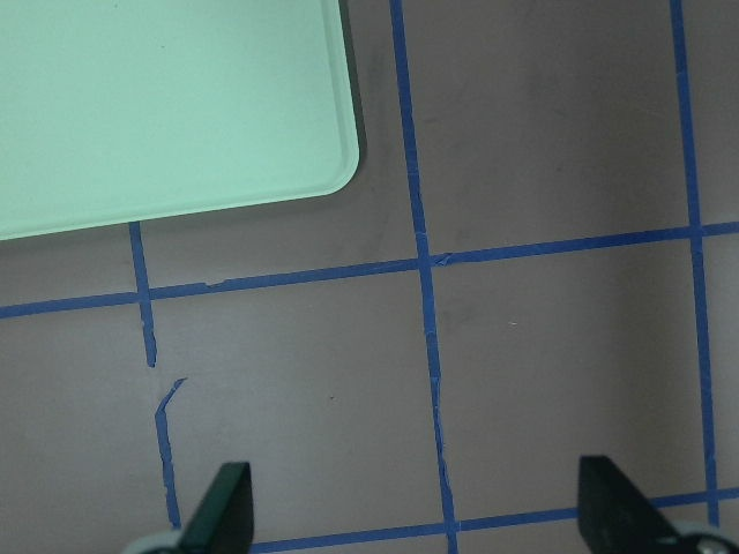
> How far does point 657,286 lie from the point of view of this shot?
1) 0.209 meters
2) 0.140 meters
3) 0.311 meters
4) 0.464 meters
4
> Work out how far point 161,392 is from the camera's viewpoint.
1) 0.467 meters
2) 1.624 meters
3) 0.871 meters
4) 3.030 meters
1
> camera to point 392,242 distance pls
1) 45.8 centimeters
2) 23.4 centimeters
1
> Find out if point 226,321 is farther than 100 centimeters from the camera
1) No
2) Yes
1
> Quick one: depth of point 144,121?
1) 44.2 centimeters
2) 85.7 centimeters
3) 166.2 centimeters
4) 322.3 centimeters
1
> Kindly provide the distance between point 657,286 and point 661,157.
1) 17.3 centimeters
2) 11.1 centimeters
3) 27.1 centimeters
2
